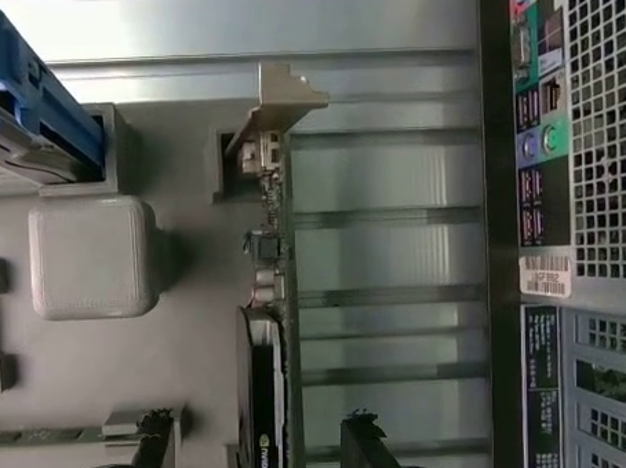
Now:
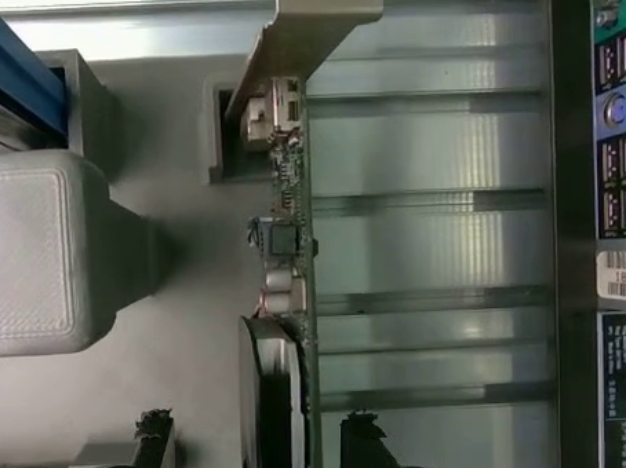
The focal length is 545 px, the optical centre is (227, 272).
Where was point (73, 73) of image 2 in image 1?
[109, 120]
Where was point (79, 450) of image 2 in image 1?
[107, 417]
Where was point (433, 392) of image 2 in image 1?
[393, 370]
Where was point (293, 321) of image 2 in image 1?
[276, 308]
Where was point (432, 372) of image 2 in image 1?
[392, 354]
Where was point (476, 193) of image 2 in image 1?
[427, 209]
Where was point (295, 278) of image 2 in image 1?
[277, 275]
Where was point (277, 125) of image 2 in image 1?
[264, 166]
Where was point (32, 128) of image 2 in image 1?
[79, 163]
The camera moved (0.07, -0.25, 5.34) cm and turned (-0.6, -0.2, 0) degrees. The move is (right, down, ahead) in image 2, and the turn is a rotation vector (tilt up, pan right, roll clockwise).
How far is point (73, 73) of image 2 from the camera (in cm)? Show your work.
Same point in image 1: (109, 120)
Lens distortion: small
Without the rotation = (109, 120) rotated by (0.6, 0.2, 0) degrees = (111, 114)
Shift in y = 114 − 73 = 41 px
Pixels from centre = 114 − 272 = -158 px
Depth = (focal length × move down − pixels from centre × move ahead) ÷ shift = (545 × (-0.25) − (-158) × 5.34) ÷ 41 = (-136.25 − (-843.72)) ÷ 41 = 707.47 ÷ 41 = 17.3 cm
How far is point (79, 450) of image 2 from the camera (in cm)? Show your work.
Same point in image 1: (107, 417)
Lens distortion: small
Without the rotation = (107, 417) rotated by (0.6, 0.2, 0) degrees = (109, 411)
Shift in y = 411 − 450 = -39 px
Pixels from centre = 411 − 272 = 139 px
Depth = (focal length × move down − pixels from centre × move ahead) ÷ shift = (545 × (-0.25) − 139 × 5.34) ÷ (-39) = (-136.25 − 742.26) ÷ (-39) = -878.51 ÷ (-39) = 22.5 cm
